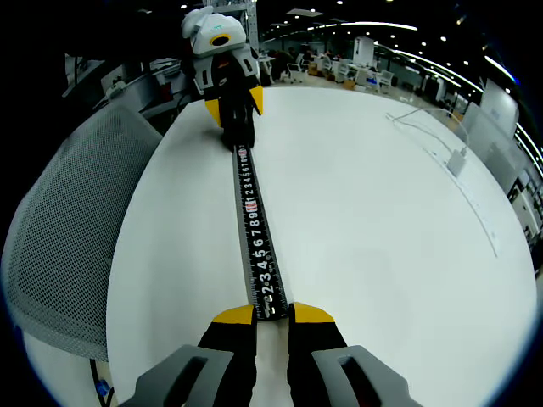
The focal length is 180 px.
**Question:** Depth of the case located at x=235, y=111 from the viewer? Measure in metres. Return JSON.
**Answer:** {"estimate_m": 0.221}

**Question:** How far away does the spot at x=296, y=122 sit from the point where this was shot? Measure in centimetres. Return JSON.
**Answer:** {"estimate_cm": 28.3}

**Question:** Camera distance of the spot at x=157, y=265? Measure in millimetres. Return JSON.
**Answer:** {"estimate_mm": 143}

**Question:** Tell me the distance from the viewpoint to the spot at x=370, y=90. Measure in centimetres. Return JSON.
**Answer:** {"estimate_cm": 279.4}

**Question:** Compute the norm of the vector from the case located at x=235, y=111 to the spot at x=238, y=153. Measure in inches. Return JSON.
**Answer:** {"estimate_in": 2.6}

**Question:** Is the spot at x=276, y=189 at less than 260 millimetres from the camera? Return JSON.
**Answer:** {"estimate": true}

